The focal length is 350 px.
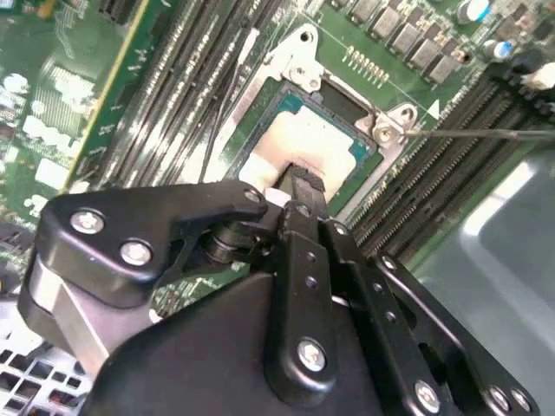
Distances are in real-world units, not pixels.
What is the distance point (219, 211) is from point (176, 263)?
0.063ft

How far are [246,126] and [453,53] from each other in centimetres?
9.5

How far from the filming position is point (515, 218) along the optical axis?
16.2 cm

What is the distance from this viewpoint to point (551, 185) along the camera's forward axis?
0.154 metres

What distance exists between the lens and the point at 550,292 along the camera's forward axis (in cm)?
13.1

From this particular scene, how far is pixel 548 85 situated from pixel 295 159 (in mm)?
105

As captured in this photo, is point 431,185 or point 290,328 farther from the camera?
point 431,185

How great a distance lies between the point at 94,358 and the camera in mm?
61

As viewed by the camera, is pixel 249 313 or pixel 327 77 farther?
pixel 327 77

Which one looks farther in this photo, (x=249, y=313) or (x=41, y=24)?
(x=41, y=24)

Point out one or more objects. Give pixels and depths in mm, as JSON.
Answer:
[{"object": "cpu", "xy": [323, 139], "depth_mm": 153}]

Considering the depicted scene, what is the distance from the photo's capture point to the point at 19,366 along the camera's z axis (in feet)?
0.713

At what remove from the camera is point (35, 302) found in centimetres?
7.3

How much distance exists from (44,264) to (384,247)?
158 millimetres

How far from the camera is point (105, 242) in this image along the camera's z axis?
2.69 inches

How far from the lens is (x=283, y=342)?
6.4cm

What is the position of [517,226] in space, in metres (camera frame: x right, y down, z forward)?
(0.113, 0.010, 0.159)

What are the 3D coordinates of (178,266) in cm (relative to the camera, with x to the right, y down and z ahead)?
(-2.9, 1.8, 10.0)
